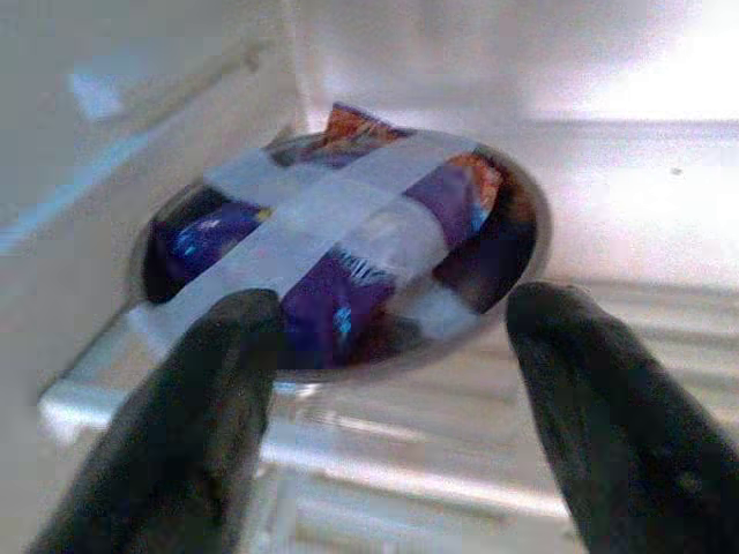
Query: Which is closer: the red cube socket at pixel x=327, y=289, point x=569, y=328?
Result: Can't see any red cube socket
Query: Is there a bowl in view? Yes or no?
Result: Yes
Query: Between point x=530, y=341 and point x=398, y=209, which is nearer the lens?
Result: point x=530, y=341
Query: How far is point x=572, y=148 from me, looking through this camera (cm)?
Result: 28.5
